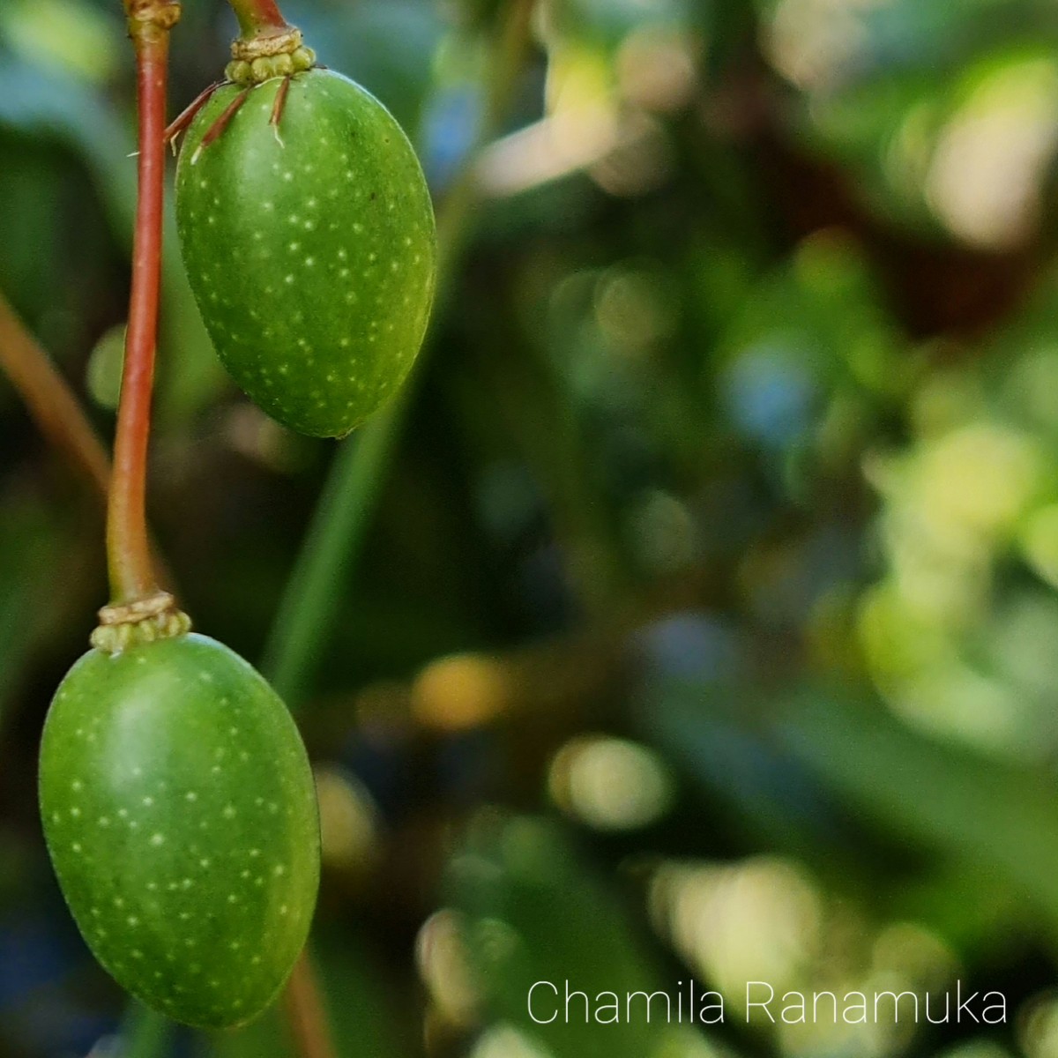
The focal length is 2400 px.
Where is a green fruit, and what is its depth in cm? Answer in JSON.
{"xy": [183, 825], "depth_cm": 13.4}
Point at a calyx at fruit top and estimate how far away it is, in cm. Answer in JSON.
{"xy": [139, 623], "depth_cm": 13.8}
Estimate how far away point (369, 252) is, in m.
0.134
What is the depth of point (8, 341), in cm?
19.9
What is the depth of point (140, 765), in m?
0.134
